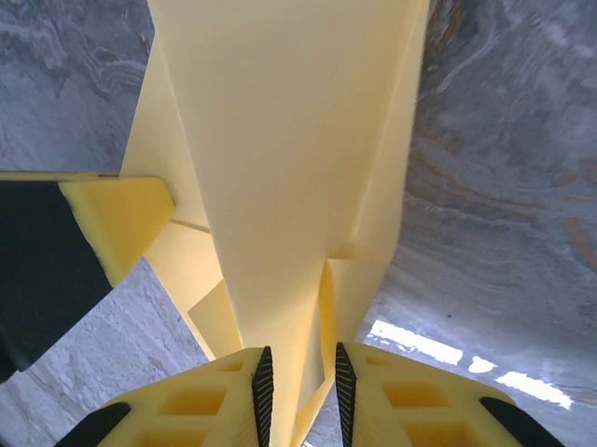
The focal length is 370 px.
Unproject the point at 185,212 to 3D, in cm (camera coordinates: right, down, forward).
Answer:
(-4.5, -0.4, 14.2)

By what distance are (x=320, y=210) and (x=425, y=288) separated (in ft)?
0.137

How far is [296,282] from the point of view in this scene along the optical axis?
126 mm

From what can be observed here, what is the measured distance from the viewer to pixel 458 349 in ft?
0.375

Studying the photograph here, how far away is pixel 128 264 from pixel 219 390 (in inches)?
2.56

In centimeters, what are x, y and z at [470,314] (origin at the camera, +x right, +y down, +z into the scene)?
(5.2, 2.8, 11.1)

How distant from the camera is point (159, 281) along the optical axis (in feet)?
0.528

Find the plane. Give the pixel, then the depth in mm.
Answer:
(289,140), 116 mm

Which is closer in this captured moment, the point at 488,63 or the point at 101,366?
the point at 488,63

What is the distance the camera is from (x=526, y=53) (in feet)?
0.310

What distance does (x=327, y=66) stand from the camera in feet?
0.359

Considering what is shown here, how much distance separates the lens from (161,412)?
0.063 meters

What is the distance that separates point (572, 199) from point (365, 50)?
7.0 cm

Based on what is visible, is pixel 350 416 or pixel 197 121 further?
pixel 197 121

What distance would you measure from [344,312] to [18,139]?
0.681 feet

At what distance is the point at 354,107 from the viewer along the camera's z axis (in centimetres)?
11.1

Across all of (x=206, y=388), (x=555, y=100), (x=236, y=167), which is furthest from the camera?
(x=236, y=167)

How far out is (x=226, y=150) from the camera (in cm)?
12.2
